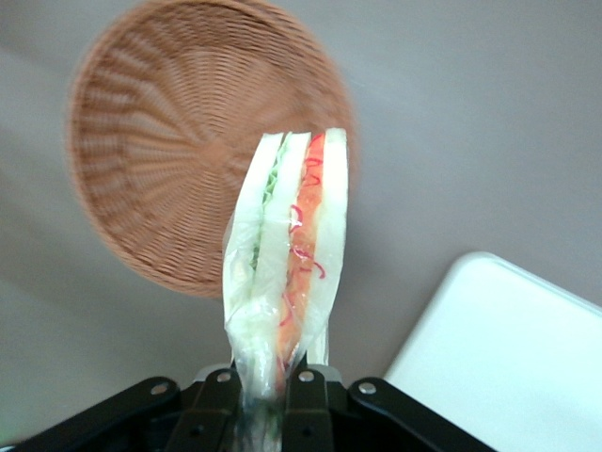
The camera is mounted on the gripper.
Operator: I want to know how far the basket at (187, 142) is from the camera.
(A) 85.9 centimetres
(B) 40.2 centimetres
(C) 183.7 centimetres
(D) 392.8 centimetres
Robot: (B)
Operator: I want to know how far pixel (225, 239) is from the camera.
(A) 7.8 centimetres
(B) 16.3 centimetres
Robot: (B)
Operator: I want to know how far pixel (211, 104) is from the camera.
(A) 19.8 centimetres
(B) 39.0 centimetres
Robot: (B)
Operator: I want to know how far pixel (48, 298) is from the camera.
(A) 67.3 centimetres
(B) 46.8 centimetres
Robot: (B)
Operator: I want to know how far pixel (120, 143) is from the camera.
(A) 86.7 centimetres
(B) 18.8 centimetres
(C) 40.3 centimetres
Robot: (C)
Operator: I want to know how far pixel (571, 353) is from the camera.
(A) 27.2 centimetres
(B) 40.8 centimetres
Robot: (B)
